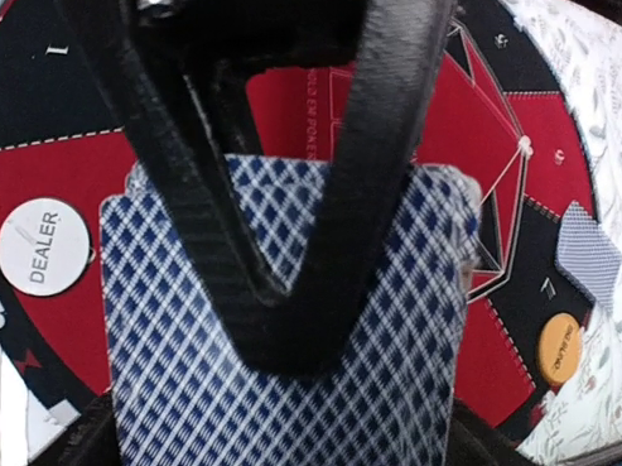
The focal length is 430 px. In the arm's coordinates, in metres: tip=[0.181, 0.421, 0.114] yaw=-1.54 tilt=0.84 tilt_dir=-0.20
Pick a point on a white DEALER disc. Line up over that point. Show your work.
White DEALER disc: at (43, 240)
Going straight down, the gripper lands at: (274, 412)
Error right in the image ~ -0.086 m
Error up in the image ~ 0.063 m
Image right, in the arm's axes = (cos(yaw), sin(yaw)) = (cos(-1.54), sin(-1.54)) = (0.031, -1.000)
Image up, in the arm's axes = (-sin(yaw), cos(yaw)) = (1.000, 0.031)
Move = error right * image right + error up * image up = -0.086 * (0.031, -1.000) + 0.063 * (1.000, 0.031) = (0.060, 0.088) m
New position = tip + move = (0.181, 0.421) + (0.060, 0.088) = (0.241, 0.509) m
Length of the move = sqrt(0.060**2 + 0.088**2) = 0.107 m
Already lined up (within 0.02 m)? 0.107 >= 0.02, so no
